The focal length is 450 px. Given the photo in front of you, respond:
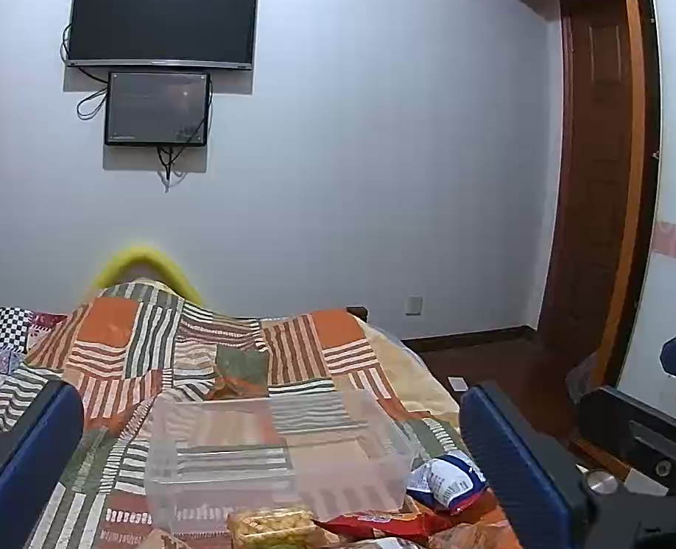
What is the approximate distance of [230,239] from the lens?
1803mm

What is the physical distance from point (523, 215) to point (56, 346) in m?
2.289

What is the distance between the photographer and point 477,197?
2.202 metres

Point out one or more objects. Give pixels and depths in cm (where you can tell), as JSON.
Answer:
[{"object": "empty clear plastic box", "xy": [279, 455]}, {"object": "bed", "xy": [140, 360], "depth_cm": 80.1}]

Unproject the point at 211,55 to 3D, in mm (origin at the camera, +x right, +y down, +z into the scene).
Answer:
(-458, -830, 1520)

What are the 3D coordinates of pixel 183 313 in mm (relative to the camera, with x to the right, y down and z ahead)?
(-368, 95, 1040)

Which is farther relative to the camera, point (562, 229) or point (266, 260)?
point (562, 229)

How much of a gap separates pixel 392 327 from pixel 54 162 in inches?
66.76

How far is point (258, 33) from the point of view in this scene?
1623mm

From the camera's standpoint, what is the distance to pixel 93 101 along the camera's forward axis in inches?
57.43

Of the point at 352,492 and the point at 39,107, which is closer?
the point at 352,492

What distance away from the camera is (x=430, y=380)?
33.60 inches

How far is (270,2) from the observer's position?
5.264 feet

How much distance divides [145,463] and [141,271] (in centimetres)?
135.6

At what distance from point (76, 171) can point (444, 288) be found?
1784 mm

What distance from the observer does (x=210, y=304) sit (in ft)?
6.036

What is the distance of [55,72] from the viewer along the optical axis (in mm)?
1366

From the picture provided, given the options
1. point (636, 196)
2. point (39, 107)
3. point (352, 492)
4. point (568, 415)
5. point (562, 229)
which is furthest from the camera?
point (562, 229)
